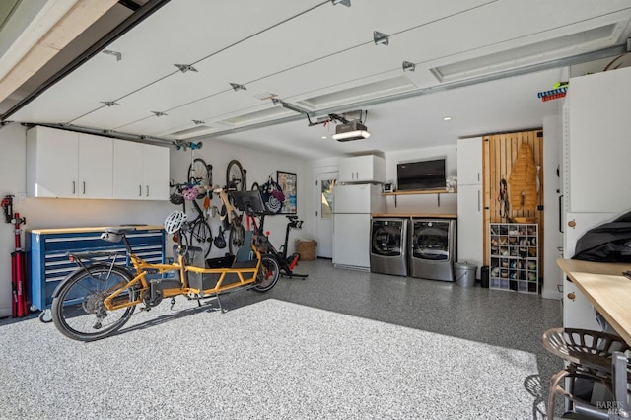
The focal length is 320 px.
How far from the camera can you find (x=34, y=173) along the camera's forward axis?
12.2 ft

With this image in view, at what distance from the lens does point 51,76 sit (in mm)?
2768

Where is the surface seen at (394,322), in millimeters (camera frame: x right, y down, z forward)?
(830, 1181, 3367)

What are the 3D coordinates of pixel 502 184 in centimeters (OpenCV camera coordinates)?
(295, -40, 509)

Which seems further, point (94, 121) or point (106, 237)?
point (94, 121)

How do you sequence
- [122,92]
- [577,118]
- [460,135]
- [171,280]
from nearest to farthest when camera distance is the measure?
[577,118], [122,92], [171,280], [460,135]

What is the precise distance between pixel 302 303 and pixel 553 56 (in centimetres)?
348

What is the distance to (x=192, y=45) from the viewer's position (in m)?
2.13

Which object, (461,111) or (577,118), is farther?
(461,111)

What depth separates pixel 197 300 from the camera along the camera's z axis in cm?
406

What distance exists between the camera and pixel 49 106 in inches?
128

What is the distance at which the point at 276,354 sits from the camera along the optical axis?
263cm

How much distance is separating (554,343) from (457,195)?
14.4 feet

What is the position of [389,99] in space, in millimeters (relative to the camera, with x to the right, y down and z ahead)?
(749, -1116, 3238)

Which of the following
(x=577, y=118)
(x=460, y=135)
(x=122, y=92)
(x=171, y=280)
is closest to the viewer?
(x=577, y=118)

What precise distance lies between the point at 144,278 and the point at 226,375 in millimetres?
1616

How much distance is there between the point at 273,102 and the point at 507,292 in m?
4.23

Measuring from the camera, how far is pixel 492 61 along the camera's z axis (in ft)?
8.67

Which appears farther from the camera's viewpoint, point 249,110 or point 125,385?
point 249,110

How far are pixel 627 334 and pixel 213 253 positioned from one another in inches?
217

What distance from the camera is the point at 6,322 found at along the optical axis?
3436 millimetres

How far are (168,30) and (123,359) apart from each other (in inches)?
95.5

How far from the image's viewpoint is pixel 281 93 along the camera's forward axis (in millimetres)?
3068
